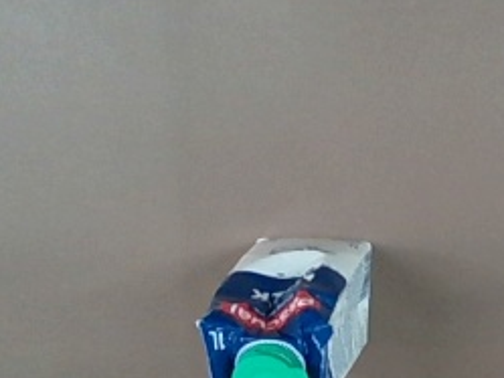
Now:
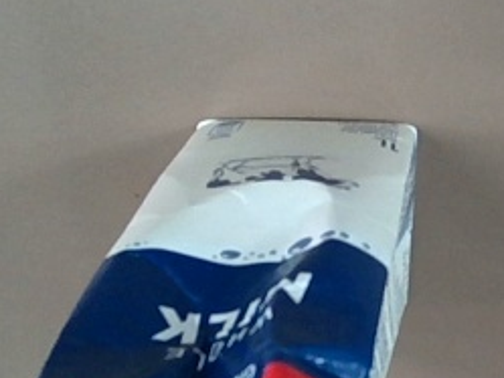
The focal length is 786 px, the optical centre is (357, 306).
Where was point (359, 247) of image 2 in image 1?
[335, 270]
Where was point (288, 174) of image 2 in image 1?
[305, 249]
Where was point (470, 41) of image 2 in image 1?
[398, 201]
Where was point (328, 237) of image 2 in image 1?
[322, 265]
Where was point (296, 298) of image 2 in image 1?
[308, 280]
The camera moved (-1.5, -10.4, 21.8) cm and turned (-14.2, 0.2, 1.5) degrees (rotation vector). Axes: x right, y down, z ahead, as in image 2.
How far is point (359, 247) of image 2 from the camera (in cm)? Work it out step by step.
Match in image 1: (335, 270)
Lens distortion: small
Without the rotation = (335, 270) rotated by (14.2, -0.2, -1.5) degrees = (328, 69)
Parallax in y = 69 - 247 = -178 px
Pixels from centre = 69 - 306 = -237 px
Depth = (focal length × move down - pixels from centre × move ahead) / parallax = (786 × (-10.4) - (-237) × 21.8) / (-178) = (-8174.4 - (-5166.6)) / (-178) = -3007.8 / (-178) = 16.9 cm
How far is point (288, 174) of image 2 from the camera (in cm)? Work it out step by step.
Match in image 1: (305, 249)
Lens distortion: small
Without the rotation = (305, 249) rotated by (14.2, -0.2, -1.5) degrees = (295, 47)
Parallax in y = 47 - 174 = -127 px
Pixels from centre = 47 - 306 = -259 px
Depth = (focal length × move down - pixels from centre × move ahead) / parallax = (786 × (-10.4) - (-259) × 21.8) / (-127) = (-8174.4 - (-5646.2)) / (-127) = -2528.2 / (-127) = 19.9 cm
